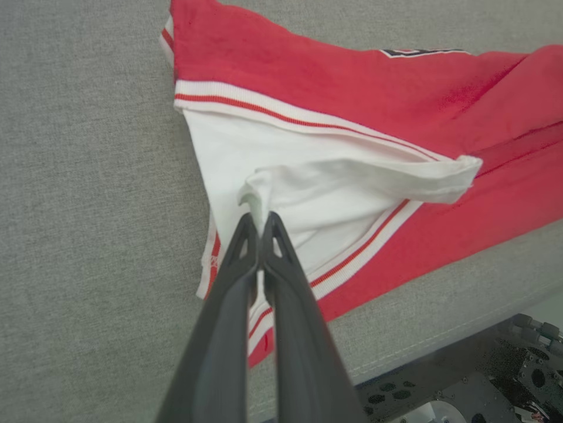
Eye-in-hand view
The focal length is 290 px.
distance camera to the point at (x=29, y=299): 13.5cm
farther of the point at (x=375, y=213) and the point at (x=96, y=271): The point at (x=375, y=213)
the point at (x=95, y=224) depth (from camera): 14.8cm
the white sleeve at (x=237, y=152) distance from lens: 15.0cm
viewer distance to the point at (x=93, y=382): 14.2cm
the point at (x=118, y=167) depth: 15.6cm
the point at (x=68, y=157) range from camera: 14.9cm
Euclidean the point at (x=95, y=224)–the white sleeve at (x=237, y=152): 8.9cm
